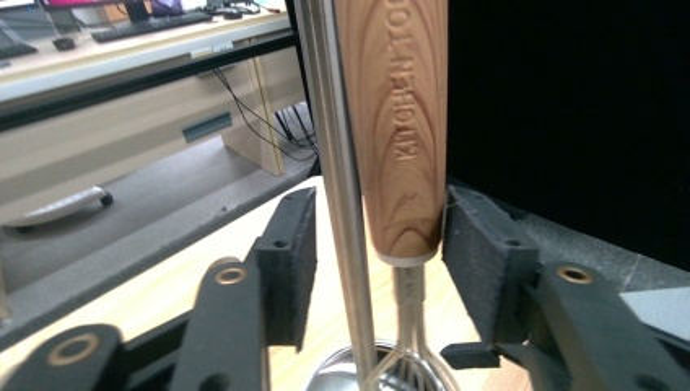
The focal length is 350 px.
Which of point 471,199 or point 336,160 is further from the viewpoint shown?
point 336,160

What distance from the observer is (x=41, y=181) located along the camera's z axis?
44.99 inches

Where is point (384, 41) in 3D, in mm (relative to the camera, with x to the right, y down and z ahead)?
(9, -34, 77)

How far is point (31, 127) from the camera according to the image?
42.47 inches

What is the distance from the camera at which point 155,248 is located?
4.622 feet

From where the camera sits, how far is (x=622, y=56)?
817mm

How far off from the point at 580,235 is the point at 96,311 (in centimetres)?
139.2

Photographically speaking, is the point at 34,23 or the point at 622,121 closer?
the point at 622,121

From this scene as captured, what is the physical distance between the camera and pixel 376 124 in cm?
8.6

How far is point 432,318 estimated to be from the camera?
1.313 feet

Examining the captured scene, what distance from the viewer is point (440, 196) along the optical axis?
96 mm

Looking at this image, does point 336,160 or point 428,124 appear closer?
point 428,124

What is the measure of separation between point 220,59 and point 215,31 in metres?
0.33

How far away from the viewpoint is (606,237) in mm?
1089

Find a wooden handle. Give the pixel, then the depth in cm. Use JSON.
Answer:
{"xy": [394, 123], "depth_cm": 8.5}

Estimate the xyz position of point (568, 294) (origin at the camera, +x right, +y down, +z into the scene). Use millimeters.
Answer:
(40, 18, 62)

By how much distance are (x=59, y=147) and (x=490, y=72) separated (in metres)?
1.39

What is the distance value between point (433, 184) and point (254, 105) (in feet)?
5.09
